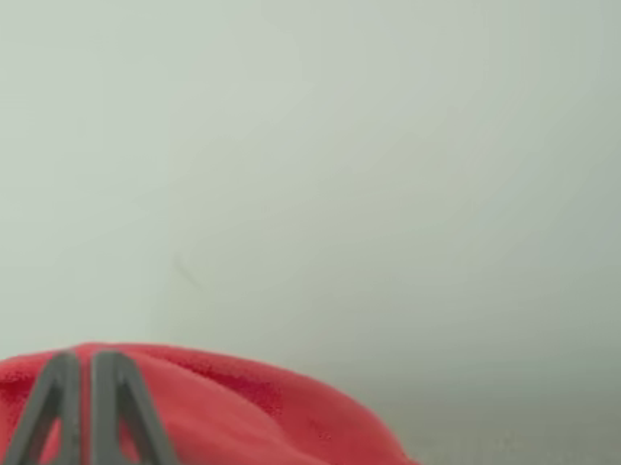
[INFO] viewer distance to point <183, 317>: 49.4 cm
[INFO] point <438, 361> vs point <502, 61> nearer: point <502, 61>
[INFO] depth reading for point <462, 328>: 48.5 cm
[INFO] point-to-point distance point <438, 361>–point <183, 317>: 16.8 cm
[INFO] point <41, 177> depth from viewpoint: 45.7 cm
[INFO] point <462, 328> to point <41, 177> dist: 28.7 cm
[INFO] depth of point <276, 2>: 41.5 cm
